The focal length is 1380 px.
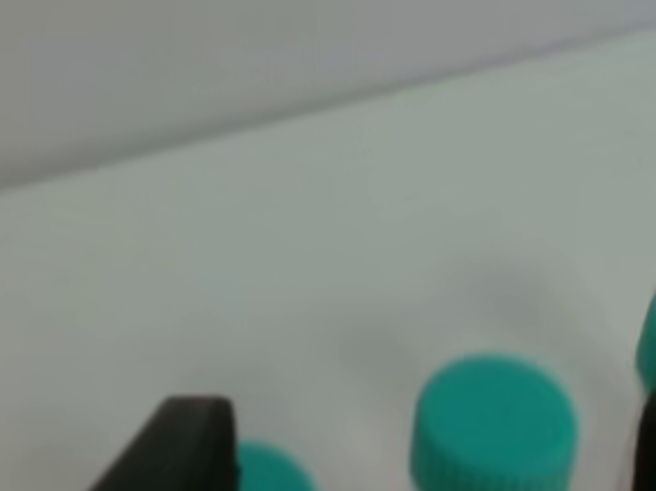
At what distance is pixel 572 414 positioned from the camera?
0.178 m

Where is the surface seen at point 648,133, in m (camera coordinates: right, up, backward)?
(0.102, 0.036, -0.438)

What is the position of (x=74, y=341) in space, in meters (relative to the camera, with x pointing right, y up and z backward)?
(-0.065, -0.024, -0.362)

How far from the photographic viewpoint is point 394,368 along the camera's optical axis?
35.8cm

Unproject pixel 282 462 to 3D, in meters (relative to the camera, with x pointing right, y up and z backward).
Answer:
(-0.005, -0.026, -0.170)

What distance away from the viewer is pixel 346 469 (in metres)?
0.333

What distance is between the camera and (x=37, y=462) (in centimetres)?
33.3

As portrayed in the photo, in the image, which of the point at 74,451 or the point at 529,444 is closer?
the point at 529,444

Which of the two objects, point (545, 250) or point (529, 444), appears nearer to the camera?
point (529, 444)

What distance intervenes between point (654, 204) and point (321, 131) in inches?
4.12

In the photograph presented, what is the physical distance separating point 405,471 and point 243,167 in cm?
12.2

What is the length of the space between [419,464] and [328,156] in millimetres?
247

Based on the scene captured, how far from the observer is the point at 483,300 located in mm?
378

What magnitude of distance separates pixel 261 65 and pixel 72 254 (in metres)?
0.081

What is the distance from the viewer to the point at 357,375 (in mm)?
356

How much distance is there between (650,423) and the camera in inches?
4.52

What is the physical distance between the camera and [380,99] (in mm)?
445

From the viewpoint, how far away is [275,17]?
405 mm

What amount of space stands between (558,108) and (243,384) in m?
0.156

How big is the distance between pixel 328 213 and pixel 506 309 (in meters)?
0.062

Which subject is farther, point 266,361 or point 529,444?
point 266,361
